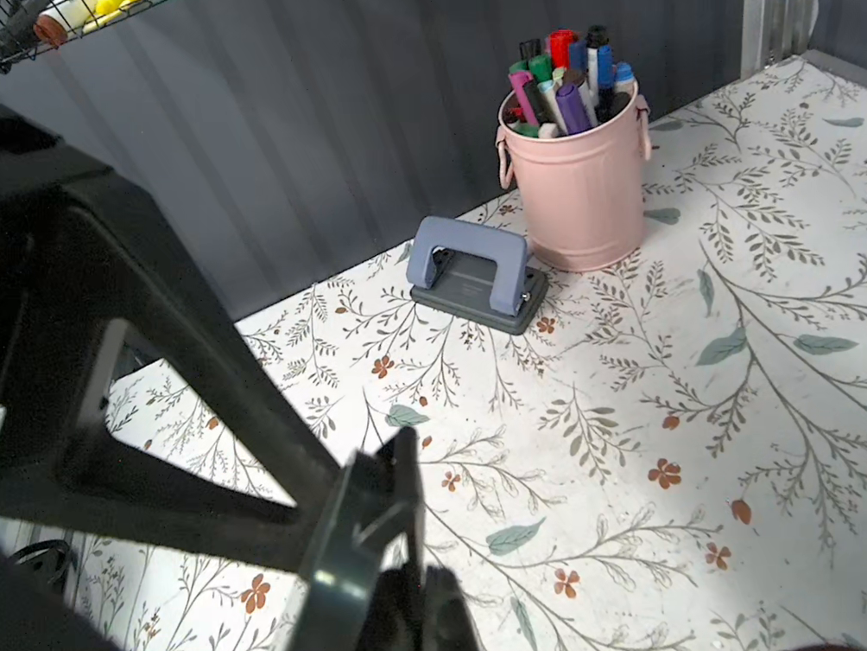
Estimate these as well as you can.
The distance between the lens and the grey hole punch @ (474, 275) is 461 mm.
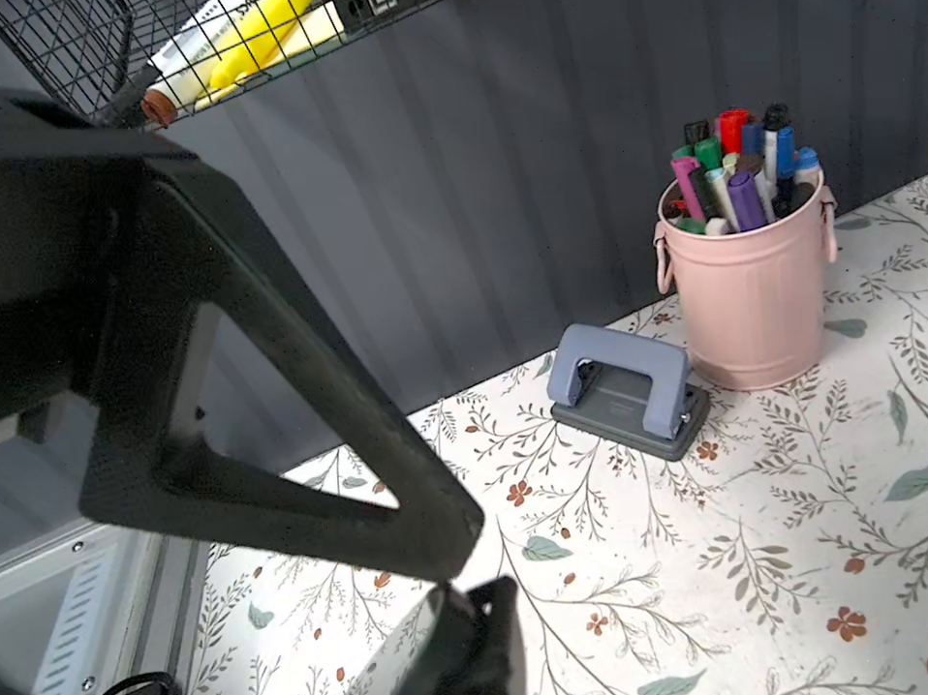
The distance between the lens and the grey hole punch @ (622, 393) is 453 mm.
